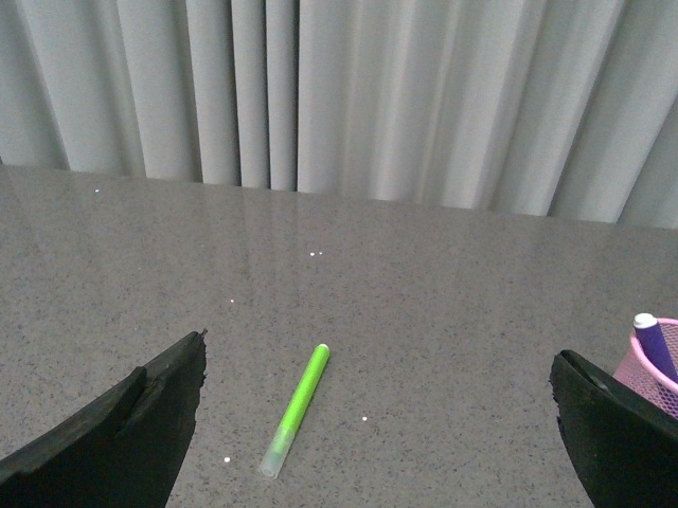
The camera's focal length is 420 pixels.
From the camera's point of view, is the spot at pixel (388,406) or the spot at pixel (299,71) farther away?
[a] the spot at pixel (388,406)
[b] the spot at pixel (299,71)
[b]
Estimate how far the spot at pixel (649,356) lies from the spot at pixel (161,488) in the physical scene.
[a] 66 cm
[b] 120 cm
[c] 36 cm
[c]
Need depth of the spot at pixel (649,356) from the camera.
[a] 15 cm
[b] 3 cm
[c] 32 cm
[d] 7 cm
[c]
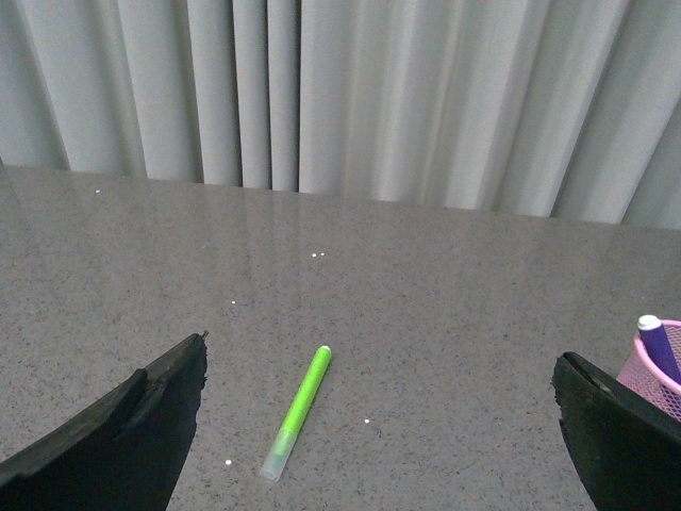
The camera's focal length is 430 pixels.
From the camera's point of view, is the spot at pixel (462,492) or the spot at pixel (449,148) farther away?
[a] the spot at pixel (449,148)
[b] the spot at pixel (462,492)
[a]
Estimate how far the spot at pixel (377,309) lies from the spot at pixel (407,83) in the physical scene.
[a] 11 cm
[b] 35 cm
[c] 7 cm
[d] 20 cm
[b]
Need depth of the spot at pixel (407,83) from the camera.
[a] 33 cm
[b] 116 cm
[c] 62 cm
[c]
